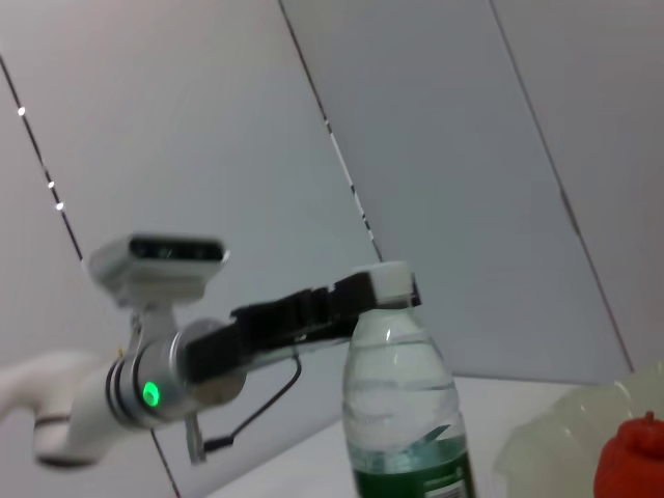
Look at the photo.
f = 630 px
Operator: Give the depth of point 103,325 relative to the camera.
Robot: About 0.824 m
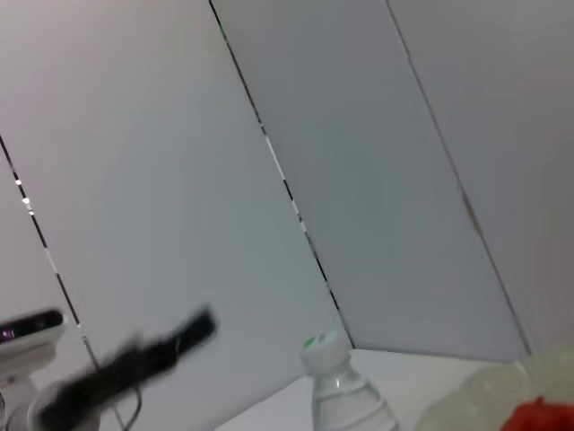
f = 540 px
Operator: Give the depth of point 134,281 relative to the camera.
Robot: About 0.850 m
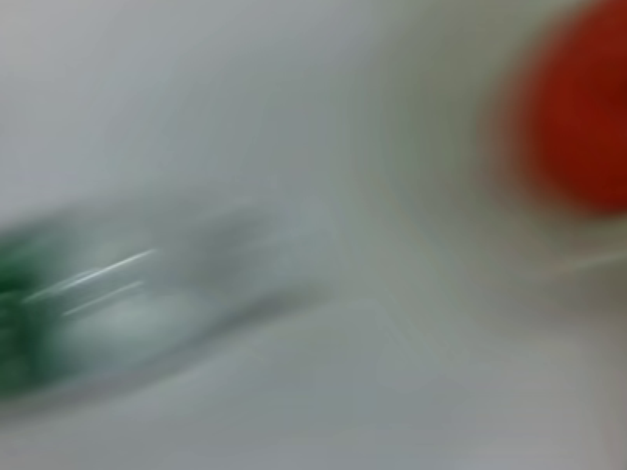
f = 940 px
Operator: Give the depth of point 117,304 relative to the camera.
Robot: About 0.382 m
